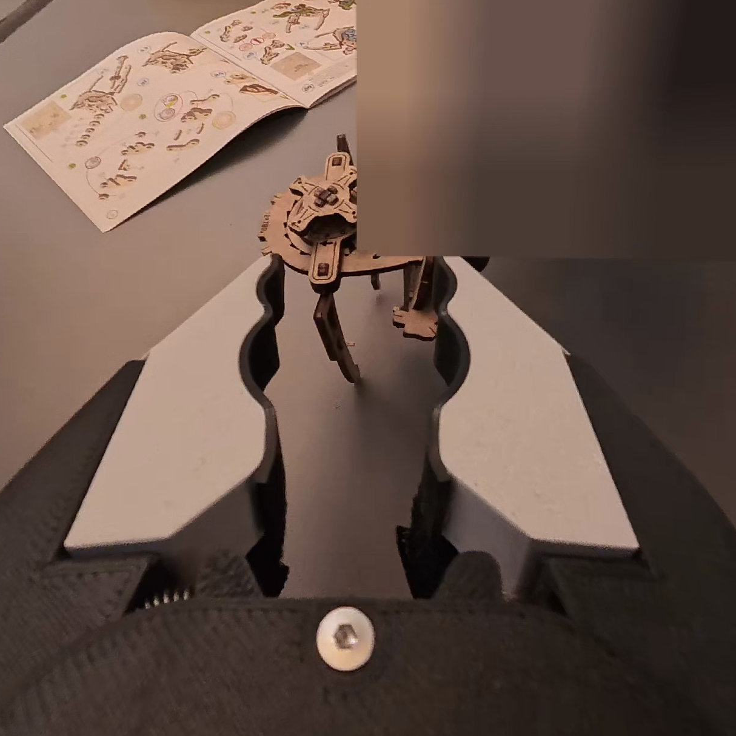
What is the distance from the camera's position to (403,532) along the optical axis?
0.19 m

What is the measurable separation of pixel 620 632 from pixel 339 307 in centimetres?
18.8

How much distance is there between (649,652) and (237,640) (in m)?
0.04

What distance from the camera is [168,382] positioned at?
0.09 m

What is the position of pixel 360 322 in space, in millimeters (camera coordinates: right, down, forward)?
(-4, -23, 228)

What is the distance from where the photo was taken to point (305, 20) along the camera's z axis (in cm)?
35.1

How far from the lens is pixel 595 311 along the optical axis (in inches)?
8.94

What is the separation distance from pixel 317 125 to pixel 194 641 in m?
0.30

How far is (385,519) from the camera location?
0.624 feet

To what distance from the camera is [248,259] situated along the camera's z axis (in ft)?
0.81

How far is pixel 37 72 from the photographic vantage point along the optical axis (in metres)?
0.33

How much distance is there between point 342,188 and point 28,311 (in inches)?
7.31

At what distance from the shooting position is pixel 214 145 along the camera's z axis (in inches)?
10.83

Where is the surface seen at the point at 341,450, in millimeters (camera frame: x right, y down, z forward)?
(-11, 31, 202)

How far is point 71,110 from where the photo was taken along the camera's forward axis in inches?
11.83

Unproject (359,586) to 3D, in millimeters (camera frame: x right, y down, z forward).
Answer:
(-4, 73, 181)
